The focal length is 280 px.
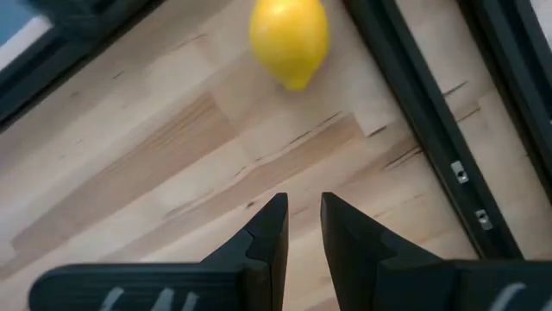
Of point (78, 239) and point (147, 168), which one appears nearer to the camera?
point (147, 168)

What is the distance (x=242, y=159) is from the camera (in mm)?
204

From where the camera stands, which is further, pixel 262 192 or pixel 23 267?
pixel 23 267

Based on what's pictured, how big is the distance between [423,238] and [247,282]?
0.668ft

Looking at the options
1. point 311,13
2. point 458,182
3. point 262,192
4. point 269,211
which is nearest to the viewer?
point 269,211

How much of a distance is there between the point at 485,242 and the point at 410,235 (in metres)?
0.05

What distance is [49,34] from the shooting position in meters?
0.17

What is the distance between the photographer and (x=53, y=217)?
0.773 ft

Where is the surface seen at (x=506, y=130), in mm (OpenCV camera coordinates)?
(146, -17, 177)

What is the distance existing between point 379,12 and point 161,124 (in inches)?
6.36

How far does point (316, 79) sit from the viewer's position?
18.5 centimetres

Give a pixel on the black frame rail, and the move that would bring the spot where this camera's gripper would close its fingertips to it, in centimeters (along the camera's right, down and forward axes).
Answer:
[405, 95], offset (6.4, -5.5, 5.5)

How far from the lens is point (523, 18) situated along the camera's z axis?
0.478 ft

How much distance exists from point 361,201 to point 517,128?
107 mm

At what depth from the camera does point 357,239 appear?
0.224 ft

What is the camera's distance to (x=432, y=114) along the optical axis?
0.16m

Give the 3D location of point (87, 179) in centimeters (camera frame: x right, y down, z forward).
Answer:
(-15.5, 1.8, 22.3)

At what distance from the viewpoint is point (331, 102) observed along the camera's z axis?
0.19m
